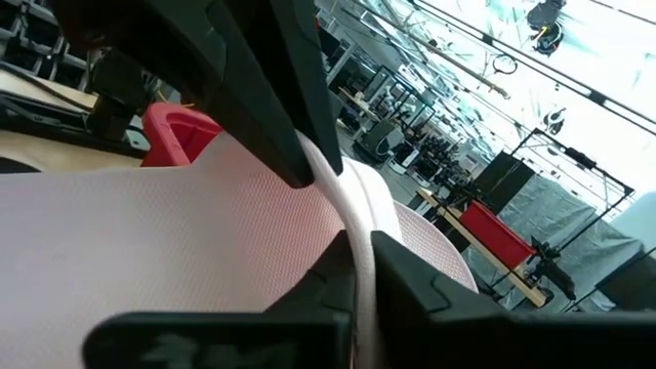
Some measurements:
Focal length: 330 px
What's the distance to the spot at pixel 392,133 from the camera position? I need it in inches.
192 in
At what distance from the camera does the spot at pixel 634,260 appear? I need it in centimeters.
210 cm
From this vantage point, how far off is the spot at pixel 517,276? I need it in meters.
2.36 m
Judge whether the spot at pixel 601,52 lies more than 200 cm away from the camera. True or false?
true
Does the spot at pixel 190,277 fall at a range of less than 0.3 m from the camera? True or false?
true
